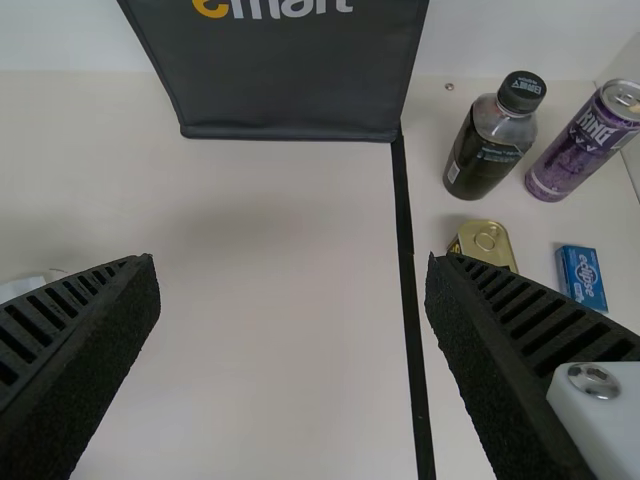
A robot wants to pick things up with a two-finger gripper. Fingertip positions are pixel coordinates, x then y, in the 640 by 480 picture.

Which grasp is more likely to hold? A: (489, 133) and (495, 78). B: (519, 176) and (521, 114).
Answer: A

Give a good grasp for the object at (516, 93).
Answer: [[470, 92], [549, 130]]

